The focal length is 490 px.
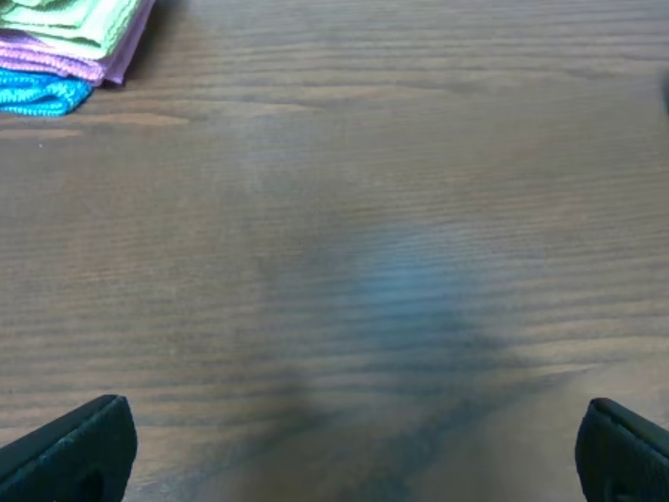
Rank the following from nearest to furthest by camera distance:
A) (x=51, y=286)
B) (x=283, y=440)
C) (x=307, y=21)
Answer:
(x=283, y=440)
(x=51, y=286)
(x=307, y=21)

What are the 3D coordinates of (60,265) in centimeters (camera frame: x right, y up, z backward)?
(-13.0, -0.7, -23.3)

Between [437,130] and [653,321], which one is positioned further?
[437,130]

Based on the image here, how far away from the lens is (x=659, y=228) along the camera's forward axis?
0.233 meters

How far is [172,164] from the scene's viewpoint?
0.268 meters

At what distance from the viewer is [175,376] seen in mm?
200

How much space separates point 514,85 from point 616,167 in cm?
8.2

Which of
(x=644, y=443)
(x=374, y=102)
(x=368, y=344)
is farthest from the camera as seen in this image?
(x=374, y=102)

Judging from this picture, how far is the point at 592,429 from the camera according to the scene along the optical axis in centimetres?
8.9

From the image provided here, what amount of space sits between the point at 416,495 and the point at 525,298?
0.097 meters

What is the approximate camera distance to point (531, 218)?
24.0cm

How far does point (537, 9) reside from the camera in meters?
0.347

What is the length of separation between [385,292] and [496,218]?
7.2 centimetres

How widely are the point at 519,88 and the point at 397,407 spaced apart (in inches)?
8.44

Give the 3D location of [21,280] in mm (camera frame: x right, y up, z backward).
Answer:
(-146, -14, -229)

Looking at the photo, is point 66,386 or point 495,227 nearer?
point 66,386

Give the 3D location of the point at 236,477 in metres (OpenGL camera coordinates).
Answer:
(-0.036, -0.083, -0.178)

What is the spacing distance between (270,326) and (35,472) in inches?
5.63

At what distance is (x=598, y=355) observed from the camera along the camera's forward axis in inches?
7.80

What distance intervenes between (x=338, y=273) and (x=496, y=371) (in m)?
0.081

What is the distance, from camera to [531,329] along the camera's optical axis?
0.206 metres

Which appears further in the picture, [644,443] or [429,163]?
[429,163]

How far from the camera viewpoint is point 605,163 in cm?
25.9
